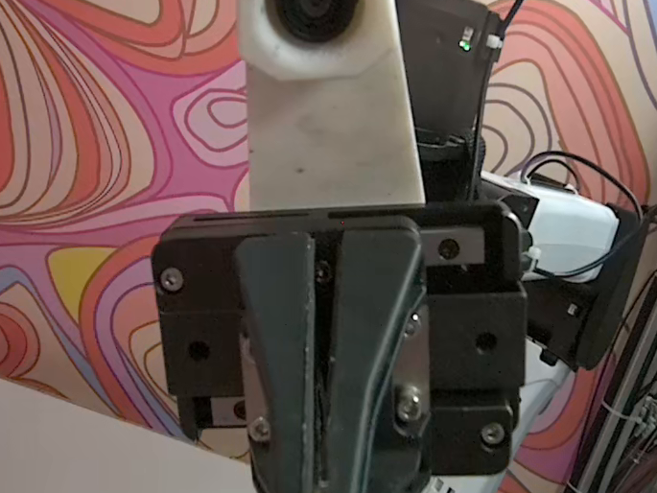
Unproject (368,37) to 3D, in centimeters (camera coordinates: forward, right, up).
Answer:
(14.0, 0.9, 4.3)

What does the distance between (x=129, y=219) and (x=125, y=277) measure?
74mm

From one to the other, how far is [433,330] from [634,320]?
2.246 ft

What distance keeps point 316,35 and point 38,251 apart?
2.583 feet

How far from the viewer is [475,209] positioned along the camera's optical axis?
0.184m

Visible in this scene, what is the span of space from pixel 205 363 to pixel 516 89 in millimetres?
618

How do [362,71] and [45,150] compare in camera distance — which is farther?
[45,150]

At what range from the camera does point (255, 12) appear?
0.443 feet

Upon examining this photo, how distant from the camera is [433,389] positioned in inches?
7.21

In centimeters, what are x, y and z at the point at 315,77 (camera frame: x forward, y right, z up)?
(14.5, -0.3, 3.6)

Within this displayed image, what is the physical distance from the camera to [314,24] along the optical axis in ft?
0.460

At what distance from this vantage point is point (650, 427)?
0.814 meters

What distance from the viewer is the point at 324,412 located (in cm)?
12.6

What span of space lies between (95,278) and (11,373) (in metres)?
0.188

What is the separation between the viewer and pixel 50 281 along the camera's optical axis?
84.4 cm

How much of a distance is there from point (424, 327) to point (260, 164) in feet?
0.200

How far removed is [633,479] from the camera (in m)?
0.834

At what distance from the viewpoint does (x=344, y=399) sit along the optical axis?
12.4 cm

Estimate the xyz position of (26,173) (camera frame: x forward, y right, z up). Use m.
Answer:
(0.806, -0.383, 0.089)
